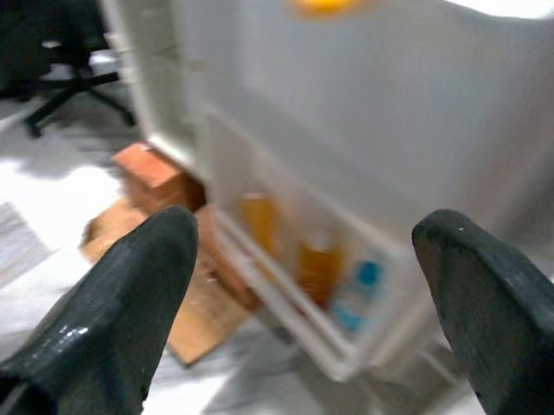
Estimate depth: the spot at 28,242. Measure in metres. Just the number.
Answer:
1.027
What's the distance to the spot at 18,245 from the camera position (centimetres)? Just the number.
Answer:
102.2
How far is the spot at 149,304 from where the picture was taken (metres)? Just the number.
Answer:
0.071
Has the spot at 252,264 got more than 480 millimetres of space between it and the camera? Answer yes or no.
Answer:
yes
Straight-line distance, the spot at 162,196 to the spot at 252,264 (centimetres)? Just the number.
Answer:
47.1
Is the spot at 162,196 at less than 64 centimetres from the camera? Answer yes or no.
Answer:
no
